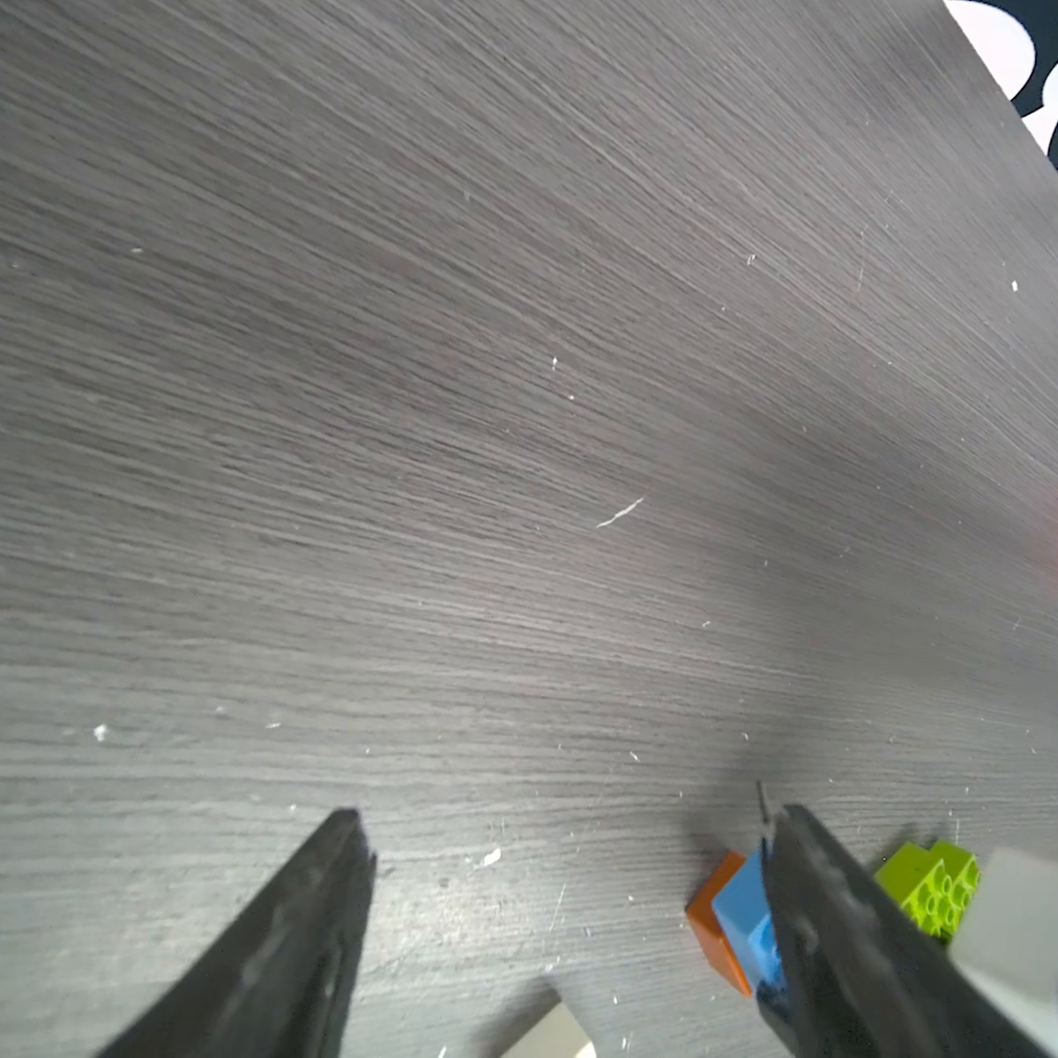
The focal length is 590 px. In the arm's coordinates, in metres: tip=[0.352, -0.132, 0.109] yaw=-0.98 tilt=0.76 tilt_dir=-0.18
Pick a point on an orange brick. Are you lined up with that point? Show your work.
Orange brick: pixel (703, 916)
Where the gripper would land if lowered vertically: (383, 707)
Offset right in the picture ≈ 0.124 m
Offset up in the picture ≈ -0.093 m
Picture right, in the arm's axes = (cos(yaw), sin(yaw)) = (cos(-0.98), sin(-0.98)) = (0.557, -0.830)
Picture up, in the arm's axes = (-sin(yaw), cos(yaw)) = (0.830, 0.557)
Move = offset right * picture right + offset up * picture up = 0.124 * (0.557, -0.830) + (-0.093) * (0.830, 0.557) = (-0.008, -0.155) m
New position = tip + move = (0.352, -0.132) + (-0.008, -0.155) = (0.344, -0.287) m
Distance to move = sqrt((-0.008)^2 + (-0.155)^2) = 0.155 m
Lined up (within 0.02 m)? 0.155 >= 0.02, so no
